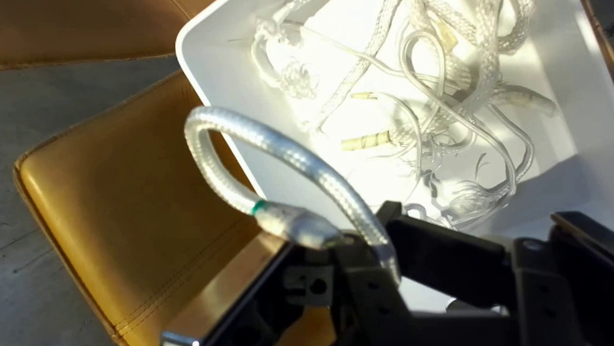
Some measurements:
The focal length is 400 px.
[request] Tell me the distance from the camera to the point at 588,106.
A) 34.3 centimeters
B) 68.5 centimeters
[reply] A
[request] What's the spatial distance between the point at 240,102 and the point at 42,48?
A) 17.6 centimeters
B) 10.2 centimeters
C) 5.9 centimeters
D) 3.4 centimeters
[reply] A
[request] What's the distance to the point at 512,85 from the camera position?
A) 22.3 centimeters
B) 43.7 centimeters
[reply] B
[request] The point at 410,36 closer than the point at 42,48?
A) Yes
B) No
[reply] B
